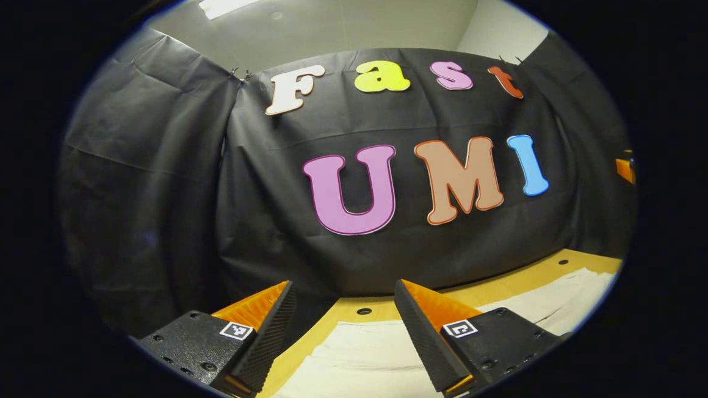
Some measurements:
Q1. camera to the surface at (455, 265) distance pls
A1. 57.0 centimeters

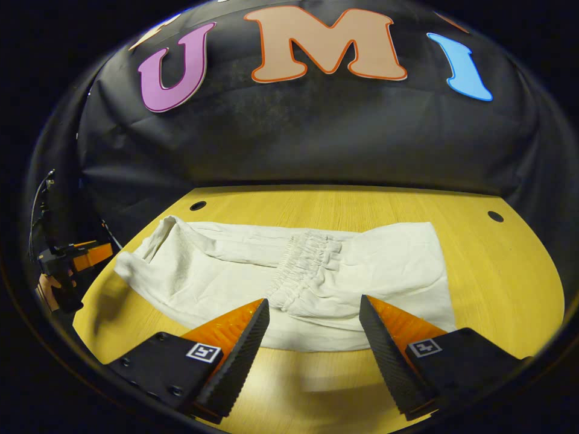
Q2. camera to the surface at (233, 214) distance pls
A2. 47.0 centimeters

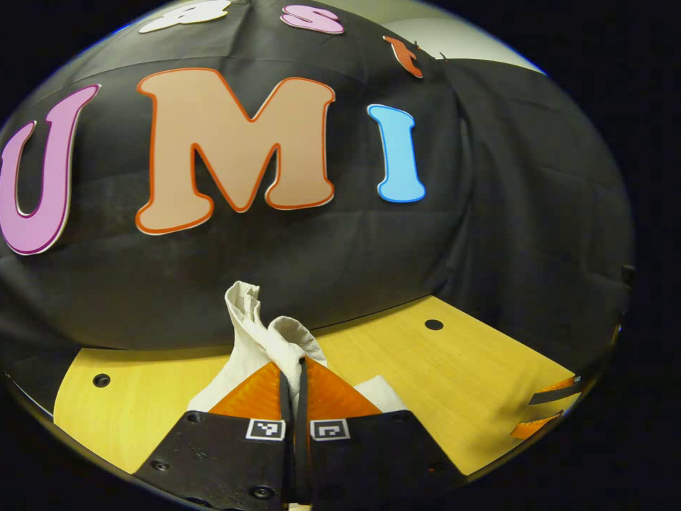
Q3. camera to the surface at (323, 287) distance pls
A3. 45.1 centimeters

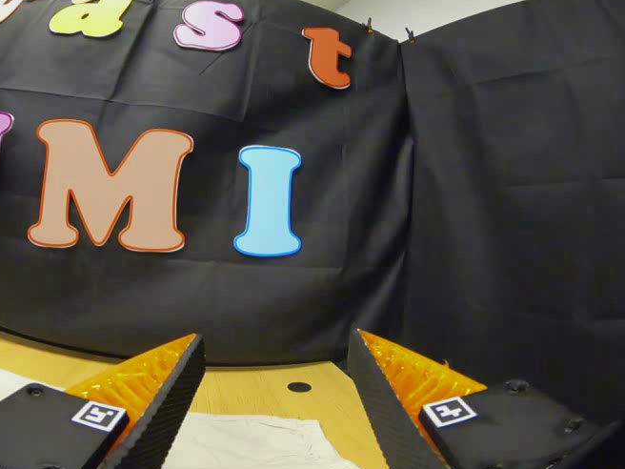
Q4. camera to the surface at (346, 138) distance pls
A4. 87.6 centimeters

